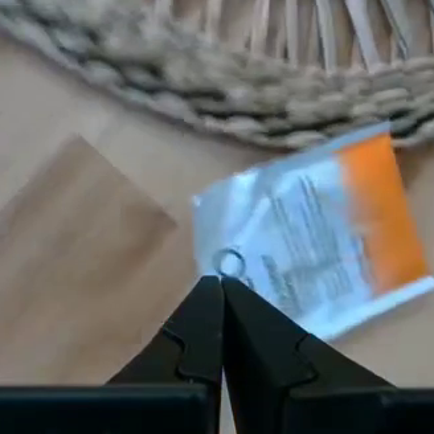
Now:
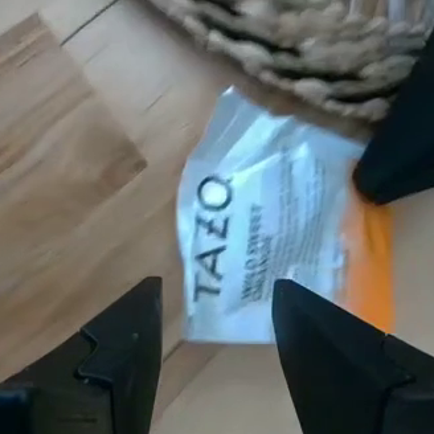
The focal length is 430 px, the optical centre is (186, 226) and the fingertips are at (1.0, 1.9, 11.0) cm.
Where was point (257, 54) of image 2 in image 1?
[247, 126]
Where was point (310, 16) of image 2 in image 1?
[289, 83]
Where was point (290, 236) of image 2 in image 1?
[302, 257]
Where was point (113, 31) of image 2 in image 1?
[133, 135]
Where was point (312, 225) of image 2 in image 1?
[320, 237]
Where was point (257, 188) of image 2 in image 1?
[260, 240]
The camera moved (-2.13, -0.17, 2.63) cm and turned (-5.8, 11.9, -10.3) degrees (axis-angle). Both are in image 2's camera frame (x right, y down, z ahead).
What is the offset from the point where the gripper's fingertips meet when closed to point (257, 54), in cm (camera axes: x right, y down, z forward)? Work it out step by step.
In image 1: (247, 126)
Lens distortion: small
Corrected for the turn = (247, 126) rotated by (5.8, -11.9, 10.3) degrees = (179, 85)
Shift in x = 179 - 257 = -78 px
Pixels from centre = 179 - 186 = -7 px
Depth = (focal length · move right - pixels from centre · move ahead) / shift = (430 · (-2.13) - (-7) · 2.63) / (-78) = (-915.9 - (-18.41)) / (-78) = -897.49 / (-78) = 11.5 cm
Right of the camera = (x - centre x) · depth / focal length = (257 - 186) · 11.5 / 430 = 1.9 cm
Down from the camera = (y - centre y) · depth / focal length = (54 - 226) · 11.5 / 430 = -4.6 cm
Offset = (right, down, depth) - fingertips = (1.9, -4.6, 11.5) - (1.0, 1.9, 11.0) = (0.9, -6.5, 0.5) cm
Between the fingers? no
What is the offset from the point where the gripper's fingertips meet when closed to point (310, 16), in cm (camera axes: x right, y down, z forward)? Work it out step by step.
In image 1: (289, 83)
Lens distortion: small
Corrected for the turn = (289, 83) rotated by (5.8, -11.9, 10.3) degrees = (228, 52)
Shift in x = 228 - 310 = -82 px
Pixels from centre = 228 - 186 = 42 px
Depth = (focal length · move right - pixels from centre · move ahead) / shift = (430 · (-2.13) - 42 · 2.63) / (-82) = (-915.9 - 110.46) / (-82) = -1026.36 / (-82) = 12.5 cm
Right of the camera = (x - centre x) · depth / focal length = (310 - 186) · 12.5 / 430 = 3.6 cm
Down from the camera = (y - centre y) · depth / focal length = (16 - 226) · 12.5 / 430 = -6.1 cm
Offset = (right, down, depth) - fingertips = (3.6, -6.1, 12.5) - (1.0, 1.9, 11.0) = (2.6, -8.0, 1.5) cm
Between the fingers? no
